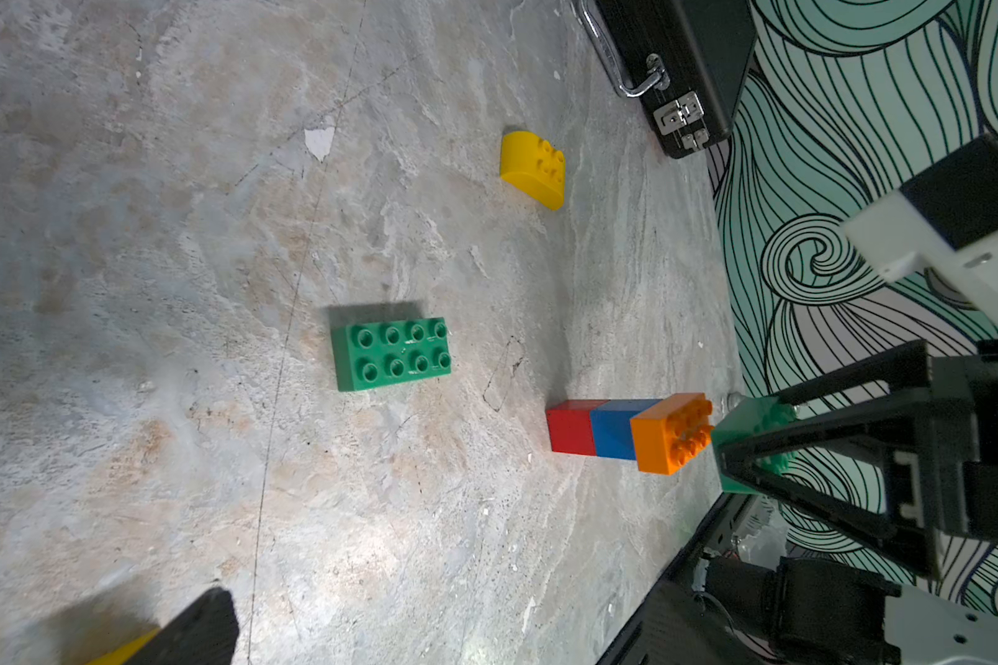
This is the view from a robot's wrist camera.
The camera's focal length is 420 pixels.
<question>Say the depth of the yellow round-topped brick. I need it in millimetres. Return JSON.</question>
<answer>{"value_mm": 307}</answer>
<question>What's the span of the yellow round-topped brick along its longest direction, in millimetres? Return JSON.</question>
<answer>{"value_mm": 57}</answer>
